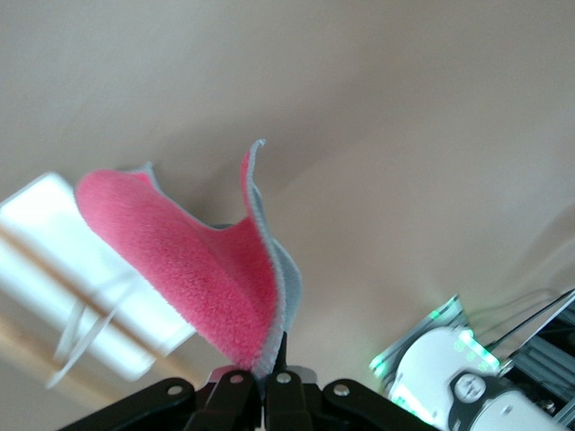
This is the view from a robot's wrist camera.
Guess how far the spot at pixel [268, 352] is from the lens. Roughly is fine. Tell me briefly. -> 5 inches.
Estimate the camera's range to the spot at pixel [465, 116]. Roughly is fine. Tell me briefly. -> That's 20 inches.
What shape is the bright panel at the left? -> It looks roughly rectangular, seen at a slant.
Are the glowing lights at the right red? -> No, the glowing lights at the right are green.
How far away does the towel at [193, 269] sit from the point where this was shot? Roughly is fine. Tell me briefly. -> Looks like 7 inches.
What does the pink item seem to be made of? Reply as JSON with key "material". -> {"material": "fabric"}
